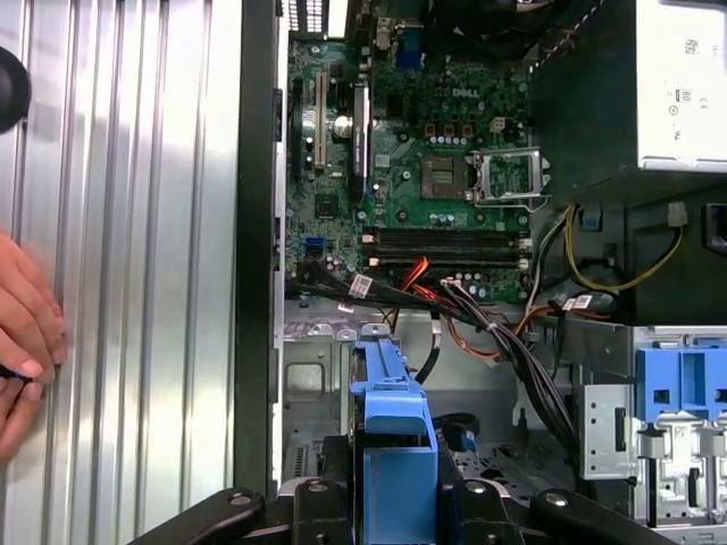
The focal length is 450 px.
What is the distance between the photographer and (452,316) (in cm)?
37.1

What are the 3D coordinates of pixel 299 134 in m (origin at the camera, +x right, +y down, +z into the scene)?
(-0.056, -0.130, 0.409)

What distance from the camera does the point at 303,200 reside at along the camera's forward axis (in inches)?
16.28

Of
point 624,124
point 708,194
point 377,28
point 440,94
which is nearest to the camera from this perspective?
point 624,124

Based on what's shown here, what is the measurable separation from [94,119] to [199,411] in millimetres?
287

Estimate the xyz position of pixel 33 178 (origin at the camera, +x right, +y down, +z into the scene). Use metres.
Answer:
(-0.300, -0.090, 0.408)

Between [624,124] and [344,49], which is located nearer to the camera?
[624,124]

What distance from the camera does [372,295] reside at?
34.9 cm

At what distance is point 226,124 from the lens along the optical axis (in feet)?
1.393

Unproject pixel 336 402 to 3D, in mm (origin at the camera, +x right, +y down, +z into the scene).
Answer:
(-23, 118, 427)

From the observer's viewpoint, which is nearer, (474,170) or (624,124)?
(624,124)

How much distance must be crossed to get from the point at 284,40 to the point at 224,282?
22.2 centimetres

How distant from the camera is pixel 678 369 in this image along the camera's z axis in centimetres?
28.3

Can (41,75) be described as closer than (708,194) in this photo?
No

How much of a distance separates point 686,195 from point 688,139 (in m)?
0.078

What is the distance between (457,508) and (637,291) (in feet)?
1.329

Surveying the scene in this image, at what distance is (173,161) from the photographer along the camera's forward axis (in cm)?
41.9

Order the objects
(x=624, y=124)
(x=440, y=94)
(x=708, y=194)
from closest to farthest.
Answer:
(x=624, y=124) < (x=708, y=194) < (x=440, y=94)

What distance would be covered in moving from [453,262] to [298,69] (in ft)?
0.753

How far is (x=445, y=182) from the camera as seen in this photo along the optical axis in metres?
0.428

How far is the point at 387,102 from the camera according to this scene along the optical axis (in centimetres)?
42.4

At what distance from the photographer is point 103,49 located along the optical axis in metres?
0.417

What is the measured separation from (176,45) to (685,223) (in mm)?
481
